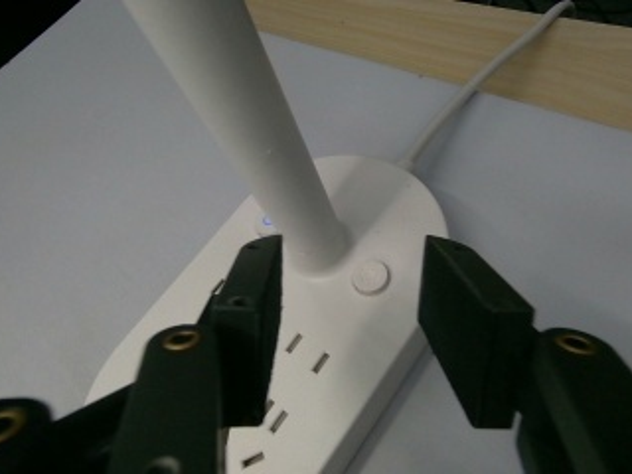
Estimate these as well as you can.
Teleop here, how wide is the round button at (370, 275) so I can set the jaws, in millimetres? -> 14 mm
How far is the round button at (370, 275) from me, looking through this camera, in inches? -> 6 in
